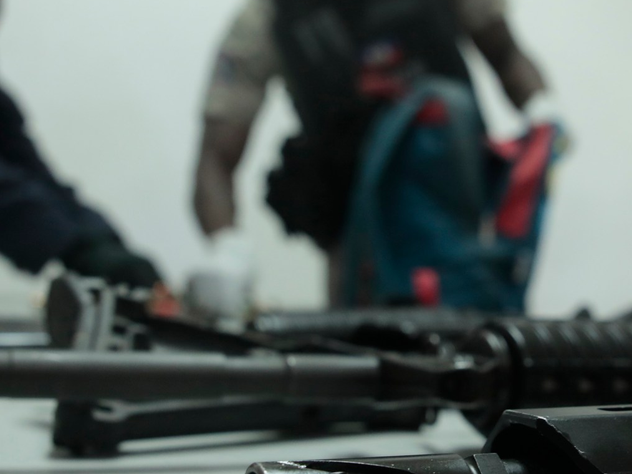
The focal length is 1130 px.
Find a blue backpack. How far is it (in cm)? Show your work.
Position in the image: (445, 207)
Endpoints: (411, 303), (471, 90)
Apparent size = sqrt((471 - 411)^2 + (303 - 90)^2) = 221 px
Physical size ≈ 44.4 cm
Depth = focal length * physical size / apparent size = 1130 * 44.4 / 221 = 227.0 cm
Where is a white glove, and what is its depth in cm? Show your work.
Position in the image: (222, 279)
Endpoints: (211, 319), (239, 227)
Apparent size = sqrt((239 - 211)^2 + (319 - 227)^2) = 96 px
Physical size ≈ 18.2 cm
Depth = focal length * physical size / apparent size = 1130 * 18.2 / 96 = 214.2 cm
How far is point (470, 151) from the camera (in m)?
2.268
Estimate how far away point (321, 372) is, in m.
1.148
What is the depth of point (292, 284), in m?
2.706
